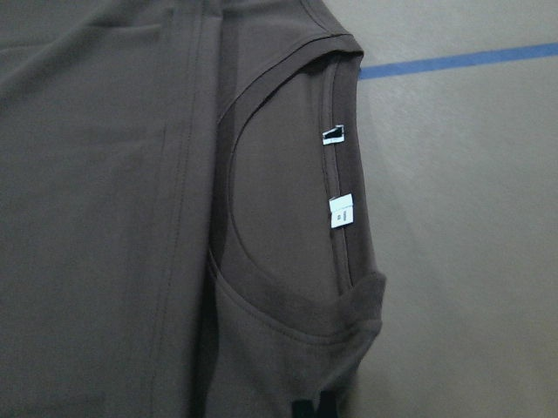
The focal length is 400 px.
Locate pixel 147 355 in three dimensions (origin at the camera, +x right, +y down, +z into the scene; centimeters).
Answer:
(-6.9, 7.7, 20.9)

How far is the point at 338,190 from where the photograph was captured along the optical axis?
23.2 cm

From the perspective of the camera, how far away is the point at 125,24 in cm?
30.7

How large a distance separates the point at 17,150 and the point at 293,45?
0.201 metres

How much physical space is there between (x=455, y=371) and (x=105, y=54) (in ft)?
1.007

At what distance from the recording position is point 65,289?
0.236 m

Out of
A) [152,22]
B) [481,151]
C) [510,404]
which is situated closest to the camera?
[510,404]

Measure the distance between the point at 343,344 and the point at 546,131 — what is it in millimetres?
172

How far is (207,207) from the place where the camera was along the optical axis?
0.774ft

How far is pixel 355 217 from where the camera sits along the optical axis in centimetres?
22.2

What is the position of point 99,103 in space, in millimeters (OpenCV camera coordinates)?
(-127, -74, 284)

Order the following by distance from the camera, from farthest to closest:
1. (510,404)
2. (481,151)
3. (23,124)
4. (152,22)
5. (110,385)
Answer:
1. (152,22)
2. (23,124)
3. (481,151)
4. (110,385)
5. (510,404)

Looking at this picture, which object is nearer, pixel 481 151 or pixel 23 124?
pixel 481 151

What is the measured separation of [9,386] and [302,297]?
0.166 metres

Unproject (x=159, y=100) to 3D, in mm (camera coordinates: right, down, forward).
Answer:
(-82, -73, 276)

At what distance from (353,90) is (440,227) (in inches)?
4.02

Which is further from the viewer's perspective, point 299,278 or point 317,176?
point 317,176

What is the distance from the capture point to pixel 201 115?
26.1 centimetres

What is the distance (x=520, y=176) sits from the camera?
0.226 metres

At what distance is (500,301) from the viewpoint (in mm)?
201

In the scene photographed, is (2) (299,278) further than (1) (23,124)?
No

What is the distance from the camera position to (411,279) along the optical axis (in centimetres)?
21.1

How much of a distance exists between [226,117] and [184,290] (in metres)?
0.115
